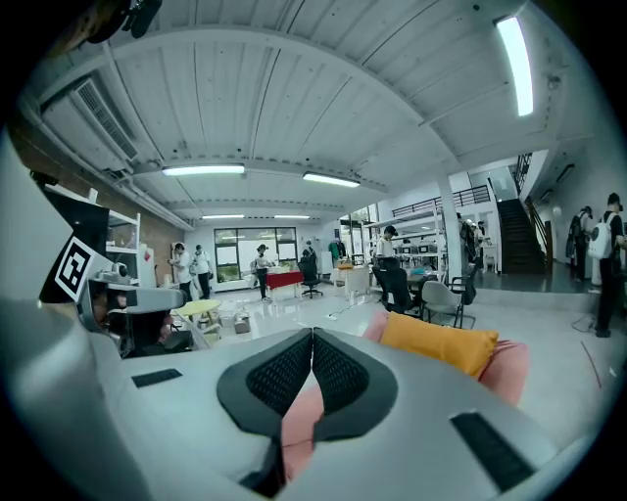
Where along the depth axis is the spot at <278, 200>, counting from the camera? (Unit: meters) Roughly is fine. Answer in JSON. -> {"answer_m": 4.1}
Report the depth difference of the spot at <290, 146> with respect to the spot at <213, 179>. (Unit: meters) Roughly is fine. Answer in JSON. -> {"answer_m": -0.5}
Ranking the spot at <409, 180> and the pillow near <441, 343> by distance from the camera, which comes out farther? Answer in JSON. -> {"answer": "spot at <409, 180>"}
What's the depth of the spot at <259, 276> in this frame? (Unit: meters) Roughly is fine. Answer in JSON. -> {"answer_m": 3.8}
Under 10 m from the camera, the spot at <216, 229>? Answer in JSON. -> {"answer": true}
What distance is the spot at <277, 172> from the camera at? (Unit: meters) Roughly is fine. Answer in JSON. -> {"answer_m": 2.4}
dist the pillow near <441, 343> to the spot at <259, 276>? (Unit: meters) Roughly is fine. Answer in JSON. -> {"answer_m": 4.0}
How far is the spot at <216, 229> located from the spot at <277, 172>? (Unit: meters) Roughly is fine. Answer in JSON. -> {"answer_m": 3.7}
